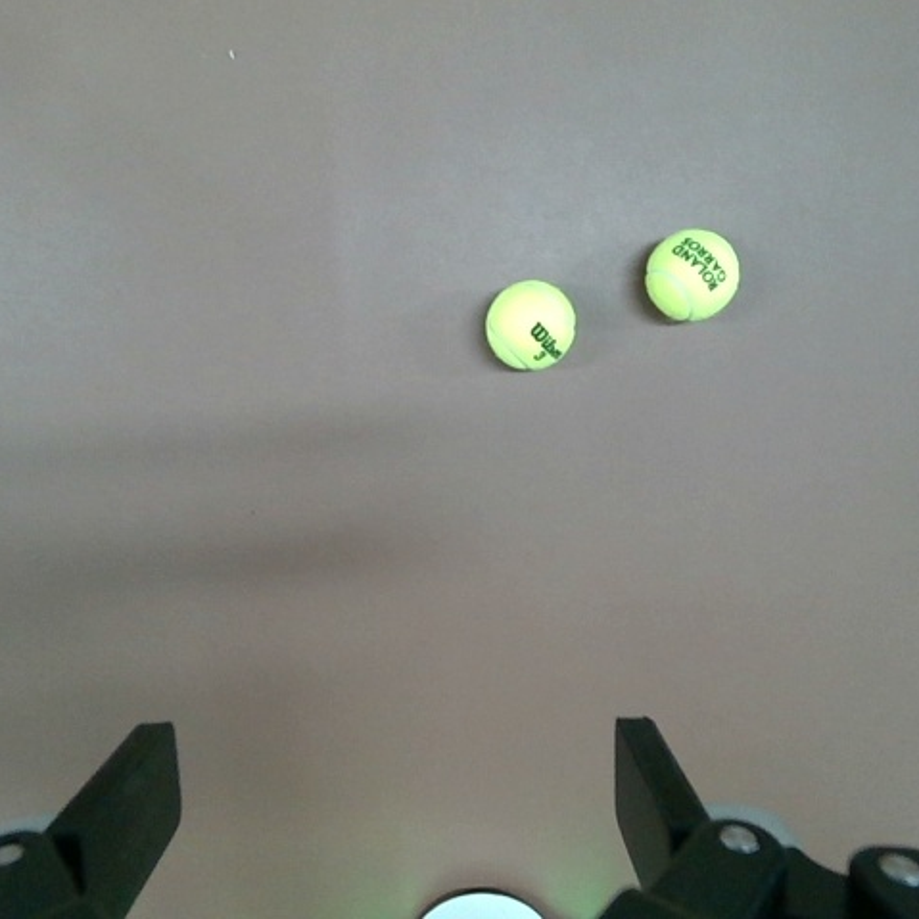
- Where do I need to move, side to side and up and down, to be pointing at the tennis ball @ (x=532, y=319)?
- right: 7.8 cm; up: 11.9 cm
- Quick check: fingertips to the tennis ball @ (x=532, y=319), along the approach axis, how far?
- about 39.9 cm
